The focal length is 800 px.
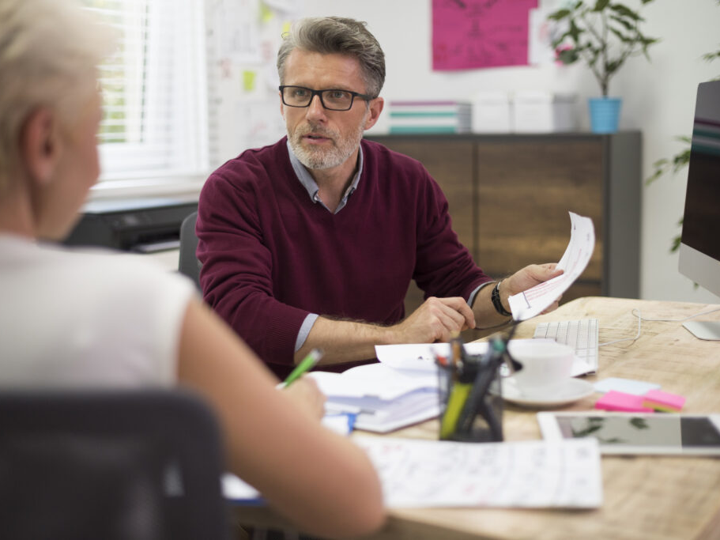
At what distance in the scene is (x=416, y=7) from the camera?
13.4 ft

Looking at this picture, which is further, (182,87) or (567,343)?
(182,87)

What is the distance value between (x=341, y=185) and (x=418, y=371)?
2.66 ft

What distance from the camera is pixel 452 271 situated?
2181 millimetres

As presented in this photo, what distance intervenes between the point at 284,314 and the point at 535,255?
6.70 feet

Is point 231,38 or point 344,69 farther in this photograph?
point 231,38

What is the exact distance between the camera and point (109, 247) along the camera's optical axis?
8.52ft

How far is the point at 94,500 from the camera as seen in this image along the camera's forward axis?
1.69 feet

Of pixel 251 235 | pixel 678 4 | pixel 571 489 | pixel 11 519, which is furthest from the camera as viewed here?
pixel 678 4

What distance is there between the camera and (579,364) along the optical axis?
1425mm

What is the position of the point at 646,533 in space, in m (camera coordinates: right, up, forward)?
(0.29, -0.27, 0.82)

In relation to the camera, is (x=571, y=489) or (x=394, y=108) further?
(x=394, y=108)

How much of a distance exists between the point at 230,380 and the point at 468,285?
152 cm

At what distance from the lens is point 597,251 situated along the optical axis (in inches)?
132

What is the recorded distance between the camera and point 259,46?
3755mm

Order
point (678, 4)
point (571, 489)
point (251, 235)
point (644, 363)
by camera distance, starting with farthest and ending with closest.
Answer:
point (678, 4)
point (251, 235)
point (644, 363)
point (571, 489)

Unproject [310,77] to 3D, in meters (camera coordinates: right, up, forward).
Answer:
(-0.12, 0.48, 1.99)

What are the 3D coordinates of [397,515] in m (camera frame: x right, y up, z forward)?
(0.04, -0.27, 0.87)

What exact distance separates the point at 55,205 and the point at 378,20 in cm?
376

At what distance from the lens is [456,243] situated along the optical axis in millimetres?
2205

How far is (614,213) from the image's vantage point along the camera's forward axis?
3423 mm

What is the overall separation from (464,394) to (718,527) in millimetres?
333

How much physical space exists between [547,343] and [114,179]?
236cm
